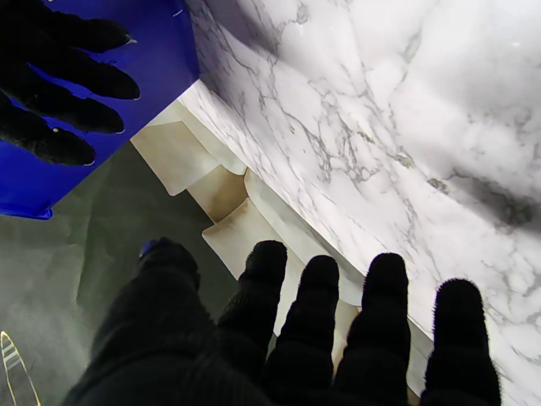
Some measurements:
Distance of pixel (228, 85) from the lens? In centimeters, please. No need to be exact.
36 centimeters
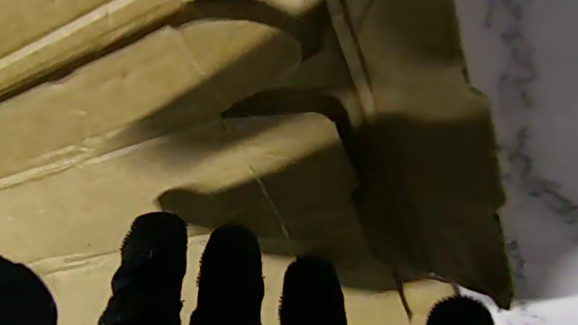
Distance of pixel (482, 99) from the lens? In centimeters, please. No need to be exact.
12 centimeters
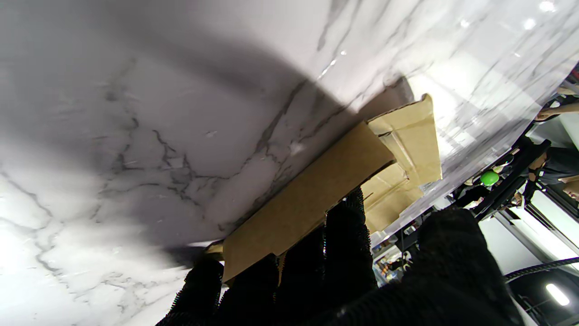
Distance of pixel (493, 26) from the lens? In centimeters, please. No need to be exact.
12 centimeters
